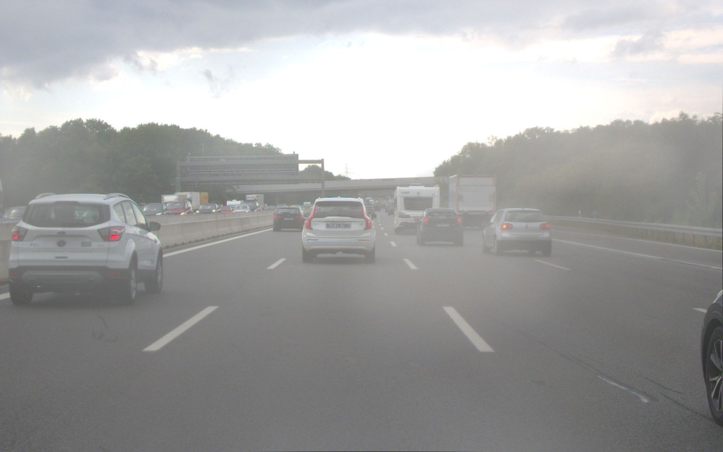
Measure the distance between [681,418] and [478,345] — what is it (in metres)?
4.87

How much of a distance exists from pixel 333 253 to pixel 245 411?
23.4 m

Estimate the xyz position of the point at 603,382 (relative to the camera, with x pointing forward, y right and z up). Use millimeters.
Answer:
(11298, 2141, -1396)

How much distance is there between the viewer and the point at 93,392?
34.8 feet

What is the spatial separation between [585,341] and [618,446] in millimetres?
6669

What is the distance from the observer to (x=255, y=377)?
11473 millimetres

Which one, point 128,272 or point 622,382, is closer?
point 622,382

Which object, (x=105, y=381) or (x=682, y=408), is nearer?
(x=682, y=408)

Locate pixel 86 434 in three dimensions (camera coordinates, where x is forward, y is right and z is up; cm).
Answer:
(860, -182, -141)

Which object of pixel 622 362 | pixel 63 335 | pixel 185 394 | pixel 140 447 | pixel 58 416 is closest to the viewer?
pixel 140 447

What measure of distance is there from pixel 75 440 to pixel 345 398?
8.52ft

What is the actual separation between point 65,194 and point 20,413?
8160mm

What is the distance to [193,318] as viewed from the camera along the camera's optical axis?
17229 mm

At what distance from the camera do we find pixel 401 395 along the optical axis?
10418mm

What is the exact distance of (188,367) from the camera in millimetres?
12287

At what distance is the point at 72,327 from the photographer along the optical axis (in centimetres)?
1729

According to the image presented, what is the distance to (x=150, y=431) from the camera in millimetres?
8782

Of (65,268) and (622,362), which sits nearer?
(622,362)

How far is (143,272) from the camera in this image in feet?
63.9

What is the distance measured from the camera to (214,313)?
18.2 m

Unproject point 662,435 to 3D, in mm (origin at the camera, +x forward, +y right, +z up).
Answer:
(8786, 2069, -1448)

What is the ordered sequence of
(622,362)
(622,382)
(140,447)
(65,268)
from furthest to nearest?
1. (65,268)
2. (622,362)
3. (622,382)
4. (140,447)

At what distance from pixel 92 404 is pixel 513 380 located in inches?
145
